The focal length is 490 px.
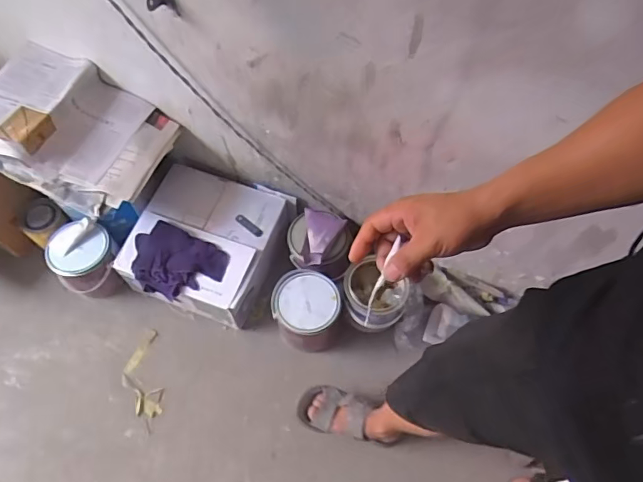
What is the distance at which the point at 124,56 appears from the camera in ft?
3.74

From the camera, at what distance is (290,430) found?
1.19m

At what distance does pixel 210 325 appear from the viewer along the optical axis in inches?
53.16

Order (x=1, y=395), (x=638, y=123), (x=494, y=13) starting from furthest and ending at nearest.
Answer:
(x=1, y=395), (x=494, y=13), (x=638, y=123)

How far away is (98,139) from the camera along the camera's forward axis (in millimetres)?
1183

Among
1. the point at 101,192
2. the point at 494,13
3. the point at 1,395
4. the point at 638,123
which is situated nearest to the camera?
the point at 638,123

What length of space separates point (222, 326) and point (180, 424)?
0.877 ft

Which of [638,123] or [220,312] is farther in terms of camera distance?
[220,312]

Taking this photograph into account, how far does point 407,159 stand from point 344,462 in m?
0.72

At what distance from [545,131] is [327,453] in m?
0.85

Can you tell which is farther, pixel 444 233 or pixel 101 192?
pixel 101 192

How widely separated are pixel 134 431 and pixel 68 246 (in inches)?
19.91

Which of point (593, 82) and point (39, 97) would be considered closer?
point (593, 82)

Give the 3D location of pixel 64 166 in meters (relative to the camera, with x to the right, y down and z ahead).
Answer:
(-0.582, -0.168, 1.111)

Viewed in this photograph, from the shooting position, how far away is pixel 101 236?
4.271ft

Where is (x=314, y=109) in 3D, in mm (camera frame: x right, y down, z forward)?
(-15, -290, 1084)

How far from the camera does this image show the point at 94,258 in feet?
4.21

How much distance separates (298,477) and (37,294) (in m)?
0.89

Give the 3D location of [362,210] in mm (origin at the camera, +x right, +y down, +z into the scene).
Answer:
(109, -83, 1309)

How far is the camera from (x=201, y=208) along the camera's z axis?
52.40 inches

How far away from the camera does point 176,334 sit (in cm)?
133.9

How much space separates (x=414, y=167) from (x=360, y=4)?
1.231 feet

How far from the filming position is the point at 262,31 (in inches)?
36.93
